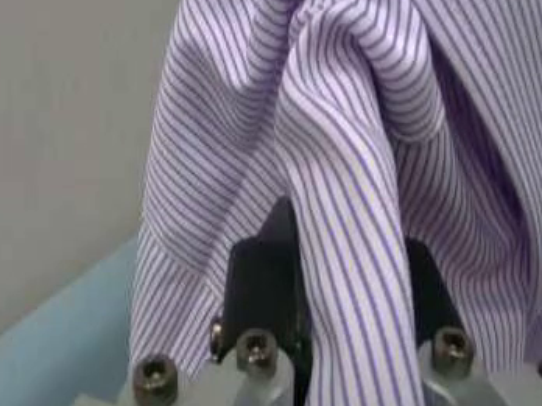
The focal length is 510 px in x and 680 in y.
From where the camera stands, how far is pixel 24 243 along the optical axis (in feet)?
2.220

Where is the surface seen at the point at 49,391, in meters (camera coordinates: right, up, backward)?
(-0.264, -0.168, -0.590)

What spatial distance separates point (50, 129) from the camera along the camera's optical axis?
692mm

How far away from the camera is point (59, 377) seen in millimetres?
602

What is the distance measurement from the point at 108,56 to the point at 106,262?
22.7 cm

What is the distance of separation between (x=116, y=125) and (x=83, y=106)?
0.188ft

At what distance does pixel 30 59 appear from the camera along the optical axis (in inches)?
25.99

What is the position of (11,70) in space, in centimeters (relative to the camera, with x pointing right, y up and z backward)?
(-32.9, 12.5, -64.4)

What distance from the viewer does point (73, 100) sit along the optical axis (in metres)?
0.714

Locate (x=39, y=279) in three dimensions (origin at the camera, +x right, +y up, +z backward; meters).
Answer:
(-0.323, -0.080, -0.698)

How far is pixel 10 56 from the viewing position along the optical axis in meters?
0.641

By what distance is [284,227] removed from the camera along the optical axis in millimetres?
125

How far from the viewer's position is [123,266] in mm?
712

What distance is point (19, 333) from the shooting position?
0.621 m
